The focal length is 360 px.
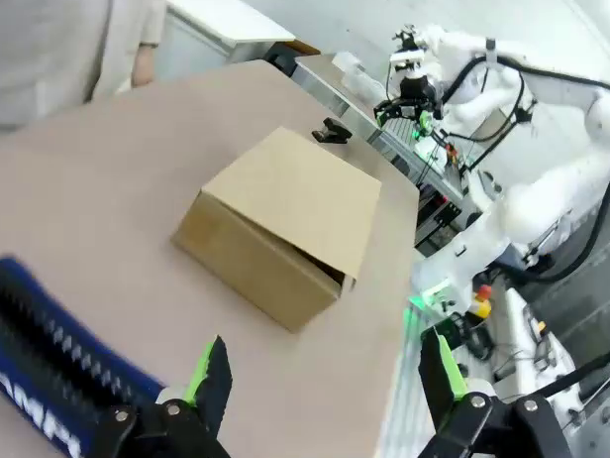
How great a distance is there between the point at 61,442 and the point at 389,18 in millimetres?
3299

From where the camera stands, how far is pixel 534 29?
231.0 cm

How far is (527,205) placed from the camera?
26.62 inches

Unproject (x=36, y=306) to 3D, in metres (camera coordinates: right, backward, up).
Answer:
(-0.164, -0.171, -0.046)

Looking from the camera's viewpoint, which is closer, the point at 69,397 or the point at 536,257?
the point at 69,397

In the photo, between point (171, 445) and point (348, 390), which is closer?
point (171, 445)

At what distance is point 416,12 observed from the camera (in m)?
2.575

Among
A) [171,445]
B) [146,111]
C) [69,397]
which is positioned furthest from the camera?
[146,111]

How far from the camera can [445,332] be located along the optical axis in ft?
2.493

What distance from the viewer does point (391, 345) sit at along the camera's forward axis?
0.506 m

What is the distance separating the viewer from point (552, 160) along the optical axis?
2825 millimetres

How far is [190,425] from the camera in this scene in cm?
9.0

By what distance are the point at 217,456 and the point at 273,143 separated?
439mm

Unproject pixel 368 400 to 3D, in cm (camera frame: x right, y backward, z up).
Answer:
(8.2, -41.5, -21.6)

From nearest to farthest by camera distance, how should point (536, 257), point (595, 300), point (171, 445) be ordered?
1. point (171, 445)
2. point (536, 257)
3. point (595, 300)

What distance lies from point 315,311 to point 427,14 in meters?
3.080

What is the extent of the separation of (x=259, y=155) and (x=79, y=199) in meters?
0.225

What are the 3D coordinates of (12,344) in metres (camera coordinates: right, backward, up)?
(-0.168, -0.149, -0.065)

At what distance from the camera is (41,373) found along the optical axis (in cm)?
14.7

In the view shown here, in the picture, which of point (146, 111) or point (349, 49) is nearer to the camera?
point (146, 111)

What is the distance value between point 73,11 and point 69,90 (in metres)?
0.131

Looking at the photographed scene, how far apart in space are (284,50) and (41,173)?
2.898 meters

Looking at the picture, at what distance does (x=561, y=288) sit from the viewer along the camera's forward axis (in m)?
2.782
